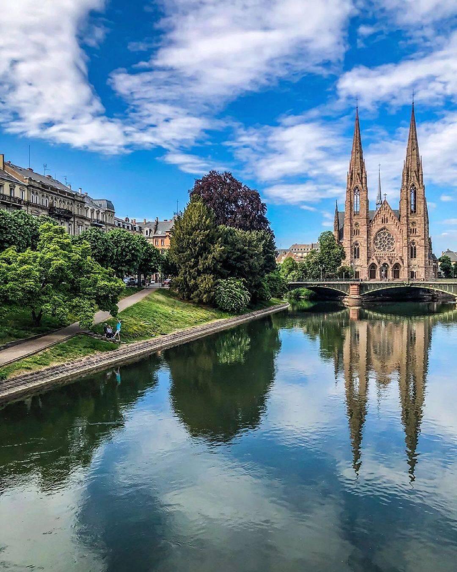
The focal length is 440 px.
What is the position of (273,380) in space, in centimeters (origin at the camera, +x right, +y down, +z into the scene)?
(311, 653, 3031)

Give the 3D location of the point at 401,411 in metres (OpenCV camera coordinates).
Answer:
(9.22, 6.71, 23.47)

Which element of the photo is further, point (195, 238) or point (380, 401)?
point (195, 238)

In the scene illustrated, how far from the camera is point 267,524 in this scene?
43.2 ft

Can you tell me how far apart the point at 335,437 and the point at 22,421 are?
14879mm

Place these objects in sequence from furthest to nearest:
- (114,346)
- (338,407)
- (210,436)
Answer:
(114,346)
(338,407)
(210,436)

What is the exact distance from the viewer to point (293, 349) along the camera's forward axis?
4331cm

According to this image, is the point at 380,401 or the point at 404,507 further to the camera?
the point at 380,401

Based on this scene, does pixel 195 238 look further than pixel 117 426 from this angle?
Yes

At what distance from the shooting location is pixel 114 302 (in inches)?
1471

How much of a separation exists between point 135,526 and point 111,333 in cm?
2534

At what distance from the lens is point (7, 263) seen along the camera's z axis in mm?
32688

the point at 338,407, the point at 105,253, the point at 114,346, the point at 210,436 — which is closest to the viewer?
the point at 210,436

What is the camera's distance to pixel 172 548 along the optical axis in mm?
12086

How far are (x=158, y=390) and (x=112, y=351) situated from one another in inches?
347

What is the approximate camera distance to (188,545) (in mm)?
12195

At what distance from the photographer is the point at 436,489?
50.0ft

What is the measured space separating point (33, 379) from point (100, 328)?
12049 mm

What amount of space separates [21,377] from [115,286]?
12.2m

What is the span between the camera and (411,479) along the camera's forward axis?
15.9 metres

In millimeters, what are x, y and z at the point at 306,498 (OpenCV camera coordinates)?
(2572, 7024, 14570)

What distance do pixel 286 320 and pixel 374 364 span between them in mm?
32400

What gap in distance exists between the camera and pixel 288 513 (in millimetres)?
13688
